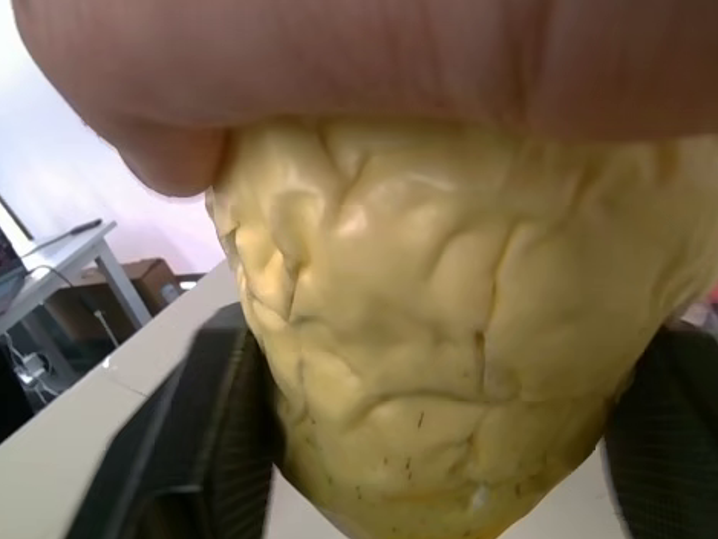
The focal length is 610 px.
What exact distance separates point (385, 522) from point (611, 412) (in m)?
0.032

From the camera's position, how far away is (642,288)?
61mm

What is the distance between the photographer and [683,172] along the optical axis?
5.8 centimetres

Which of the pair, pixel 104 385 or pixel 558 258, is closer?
pixel 558 258

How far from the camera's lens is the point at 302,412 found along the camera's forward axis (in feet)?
0.229

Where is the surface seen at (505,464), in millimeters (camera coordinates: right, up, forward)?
(17, -22, 68)

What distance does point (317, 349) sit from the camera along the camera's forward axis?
6.4cm

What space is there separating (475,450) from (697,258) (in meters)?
0.031

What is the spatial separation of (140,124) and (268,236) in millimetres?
17

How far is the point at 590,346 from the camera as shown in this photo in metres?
0.061

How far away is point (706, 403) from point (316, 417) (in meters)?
0.041

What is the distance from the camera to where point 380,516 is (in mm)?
74

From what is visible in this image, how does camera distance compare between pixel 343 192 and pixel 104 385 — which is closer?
pixel 343 192

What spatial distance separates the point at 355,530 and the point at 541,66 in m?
0.060

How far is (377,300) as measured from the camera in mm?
58

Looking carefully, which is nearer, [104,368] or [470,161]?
[470,161]

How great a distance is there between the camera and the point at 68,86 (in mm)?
58

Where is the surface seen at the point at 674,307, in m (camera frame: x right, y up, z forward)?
(0.034, -0.004, 0.066)

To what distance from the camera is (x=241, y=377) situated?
69 millimetres

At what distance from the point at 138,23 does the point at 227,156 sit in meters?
0.016

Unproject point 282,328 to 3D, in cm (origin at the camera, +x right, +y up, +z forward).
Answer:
(-0.8, -0.6, 6.5)
